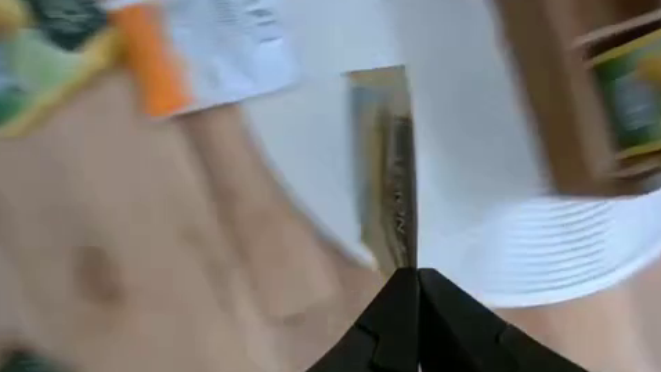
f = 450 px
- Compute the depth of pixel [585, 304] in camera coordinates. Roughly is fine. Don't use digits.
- two hundred seventy-two millimetres
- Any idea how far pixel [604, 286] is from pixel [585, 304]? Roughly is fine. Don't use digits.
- eighteen millimetres
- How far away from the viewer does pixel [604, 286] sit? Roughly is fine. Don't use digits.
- two hundred seventy-four millimetres
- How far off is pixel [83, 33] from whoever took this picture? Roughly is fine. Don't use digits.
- two hundred thirty-three millimetres
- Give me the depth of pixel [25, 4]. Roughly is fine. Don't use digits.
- two hundred thirty millimetres
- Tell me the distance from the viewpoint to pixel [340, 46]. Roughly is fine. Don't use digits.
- two hundred fifty-three millimetres
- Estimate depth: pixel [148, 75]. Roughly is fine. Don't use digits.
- two hundred thirty-nine millimetres
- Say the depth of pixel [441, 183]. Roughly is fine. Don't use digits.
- two hundred sixty millimetres
